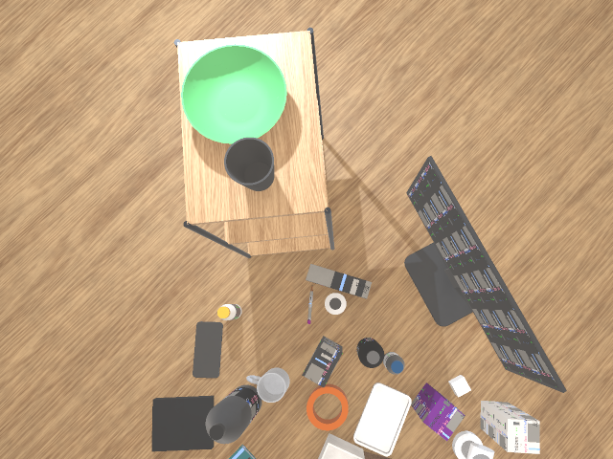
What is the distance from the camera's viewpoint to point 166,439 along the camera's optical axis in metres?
1.287

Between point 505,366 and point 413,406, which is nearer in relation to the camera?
point 505,366

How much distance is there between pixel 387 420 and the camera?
1.273 metres

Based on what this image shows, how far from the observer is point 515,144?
136.5 centimetres

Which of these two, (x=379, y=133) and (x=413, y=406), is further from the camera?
(x=379, y=133)

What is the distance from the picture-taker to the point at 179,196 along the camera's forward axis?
4.626 feet

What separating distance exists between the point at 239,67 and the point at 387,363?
2.580 ft

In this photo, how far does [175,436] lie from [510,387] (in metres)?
0.899

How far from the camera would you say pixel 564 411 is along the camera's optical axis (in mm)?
1246

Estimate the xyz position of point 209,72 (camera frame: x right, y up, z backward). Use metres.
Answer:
(-0.165, 0.269, -0.835)

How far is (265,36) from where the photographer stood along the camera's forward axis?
33.83 inches

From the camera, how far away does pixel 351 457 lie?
4.153 ft

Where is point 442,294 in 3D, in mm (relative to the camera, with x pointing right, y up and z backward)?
(378, -179, -1306)

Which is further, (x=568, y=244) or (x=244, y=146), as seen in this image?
(x=568, y=244)

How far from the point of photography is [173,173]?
55.98 inches

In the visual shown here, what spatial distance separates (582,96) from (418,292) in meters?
0.769

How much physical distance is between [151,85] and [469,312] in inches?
44.63
